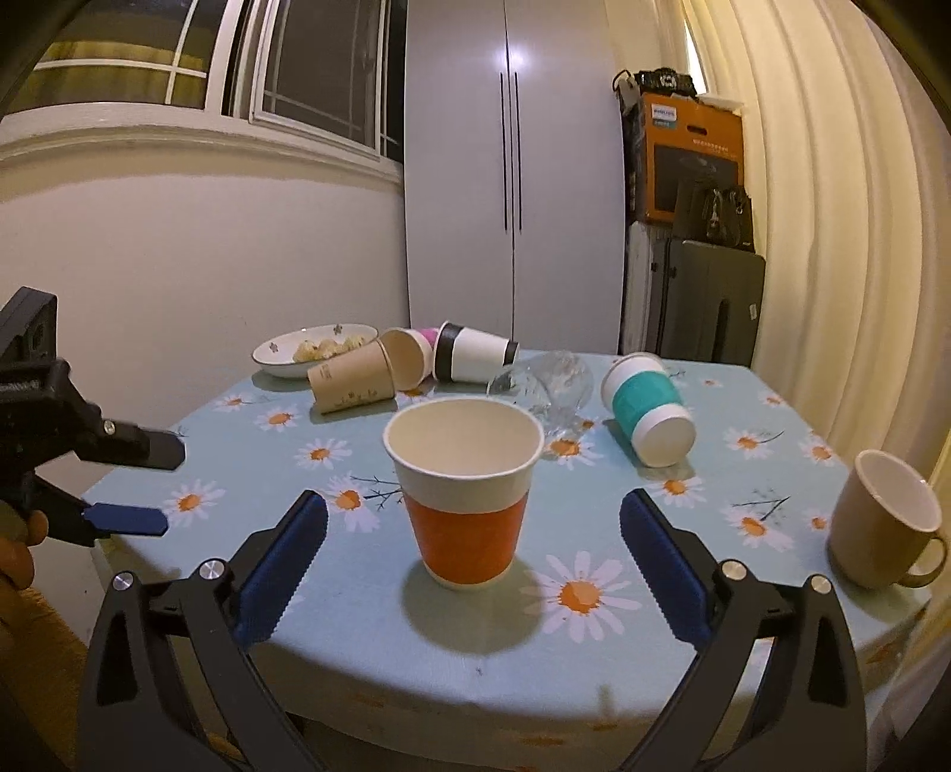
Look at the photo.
Question: What gripper opening do I need for the brown paper cup located at 358,376 in millimeters? Leave out the unit.
Answer: 58

Question: How far away from the viewer does the orange cup located at 463,456 sit in millimeters? Leave out the unit.
Answer: 201

